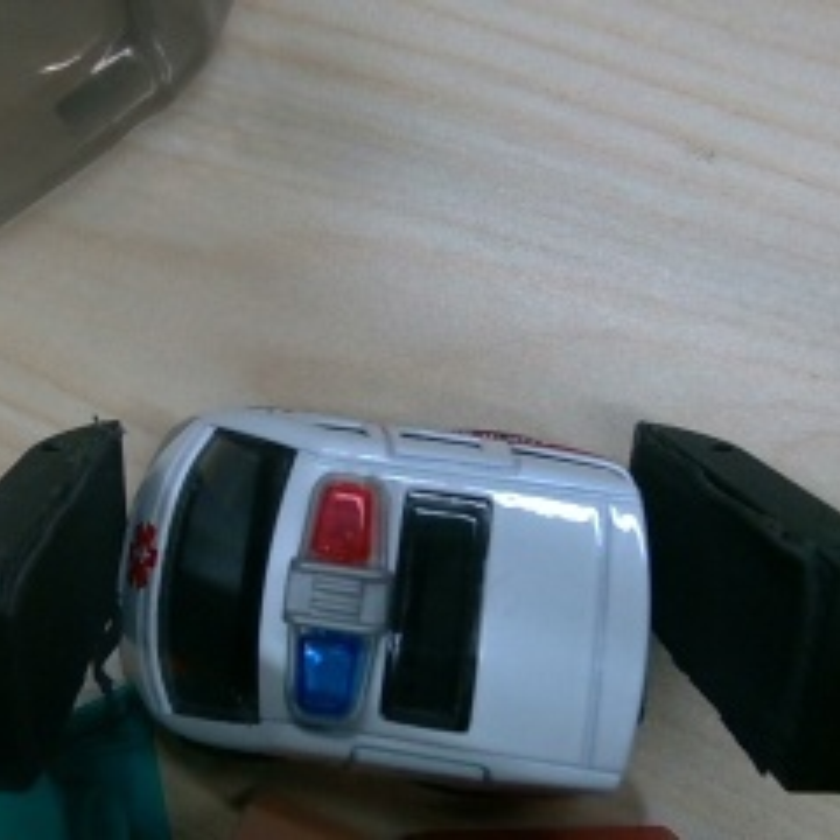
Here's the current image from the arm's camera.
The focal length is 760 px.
Planning a pinch grasp on the toy car: how wide is it (cm)? Spell it out. three centimetres
The toy car, length end to end (cm)? Spell it out. five centimetres
Distance of the toy car from the lens (cm)? Spell it out. seven centimetres
